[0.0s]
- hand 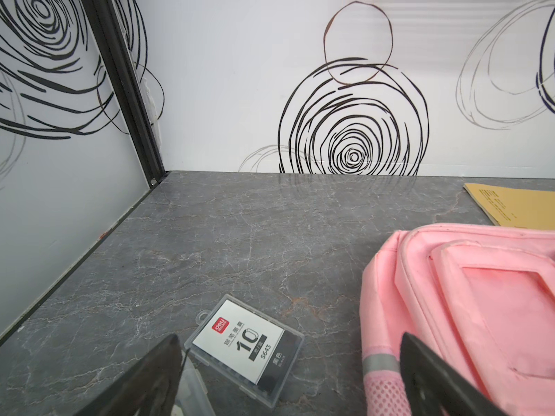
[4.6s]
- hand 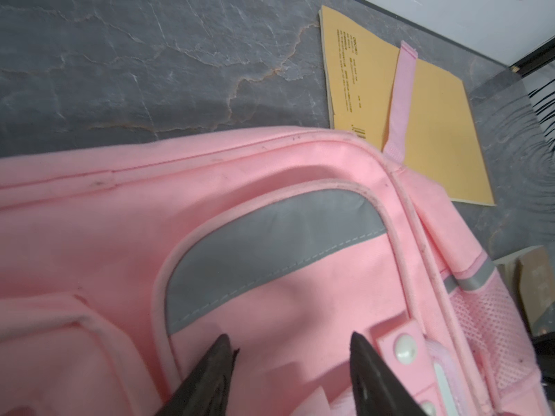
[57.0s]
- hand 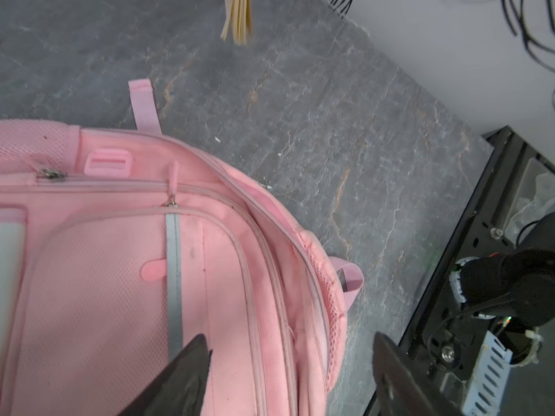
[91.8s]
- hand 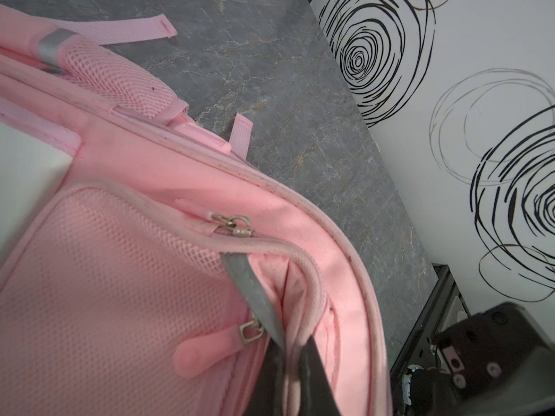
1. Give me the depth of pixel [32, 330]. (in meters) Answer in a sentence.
Seen from the camera, pixel [32, 330] lies at a depth of 0.124m.
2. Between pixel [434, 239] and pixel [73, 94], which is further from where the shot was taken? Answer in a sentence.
Given pixel [73, 94] and pixel [434, 239], the farther one from the lens is pixel [434, 239].
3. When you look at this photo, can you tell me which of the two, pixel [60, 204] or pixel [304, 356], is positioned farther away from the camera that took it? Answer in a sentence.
Seen from the camera, of pixel [60, 204] and pixel [304, 356] the further one is pixel [60, 204].
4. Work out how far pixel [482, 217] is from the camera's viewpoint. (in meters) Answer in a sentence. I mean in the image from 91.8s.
As far as I can tell, pixel [482, 217] is 0.464m from the camera.
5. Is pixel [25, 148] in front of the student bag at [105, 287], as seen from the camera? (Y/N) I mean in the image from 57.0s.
N
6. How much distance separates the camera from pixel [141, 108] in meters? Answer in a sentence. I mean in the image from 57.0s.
The depth at pixel [141, 108] is 0.304m.
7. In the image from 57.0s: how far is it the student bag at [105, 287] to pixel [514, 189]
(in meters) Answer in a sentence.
The Euclidean distance from the student bag at [105, 287] to pixel [514, 189] measures 0.542m.
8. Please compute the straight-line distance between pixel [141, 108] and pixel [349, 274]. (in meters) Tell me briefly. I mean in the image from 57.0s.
Straight-line distance, pixel [141, 108] to pixel [349, 274]: 0.321m.
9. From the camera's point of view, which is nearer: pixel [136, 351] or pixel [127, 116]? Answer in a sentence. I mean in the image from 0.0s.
Measured from the camera, the closer of pixel [136, 351] and pixel [127, 116] is pixel [136, 351].
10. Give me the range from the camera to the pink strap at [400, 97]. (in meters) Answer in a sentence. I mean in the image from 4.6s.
The range from the camera to the pink strap at [400, 97] is 0.252m.
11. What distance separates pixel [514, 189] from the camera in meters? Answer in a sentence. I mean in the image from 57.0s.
From where the picture was taken, pixel [514, 189] is about 0.351m away.
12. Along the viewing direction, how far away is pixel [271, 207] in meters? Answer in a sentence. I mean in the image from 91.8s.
From the lens, pixel [271, 207] is about 0.122m away.
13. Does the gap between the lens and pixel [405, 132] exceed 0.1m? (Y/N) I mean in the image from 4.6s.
Y
